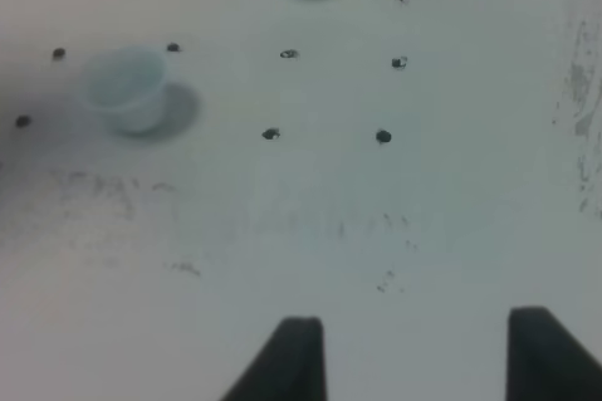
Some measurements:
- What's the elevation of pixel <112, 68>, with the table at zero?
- approximately 1.5 in
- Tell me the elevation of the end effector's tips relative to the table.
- approximately 9.6 in
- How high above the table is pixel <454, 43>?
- approximately 0.0 in
